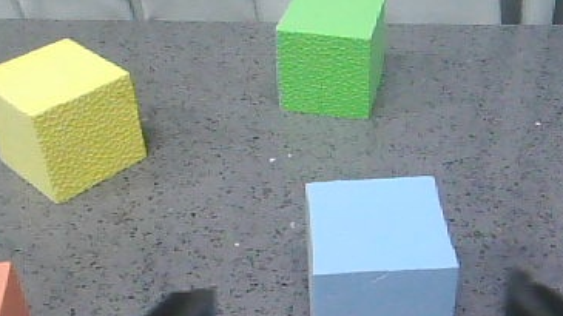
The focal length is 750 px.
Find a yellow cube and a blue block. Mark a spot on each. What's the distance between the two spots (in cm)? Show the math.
Yellow cube: at (62, 110), depth ≈ 40.1 cm
Blue block: at (380, 255), depth ≈ 30.9 cm
Offset across the image ≈ 17.7 cm
Depth offset = 40.1 - 30.9 = 9.2 cm
Straight-line distance = √(offset across the image² + depth offset²) = √(17.7² + 9.2²) = 19.9 cm
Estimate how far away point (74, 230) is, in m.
0.409
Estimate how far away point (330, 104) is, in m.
0.493
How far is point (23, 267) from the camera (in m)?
0.387
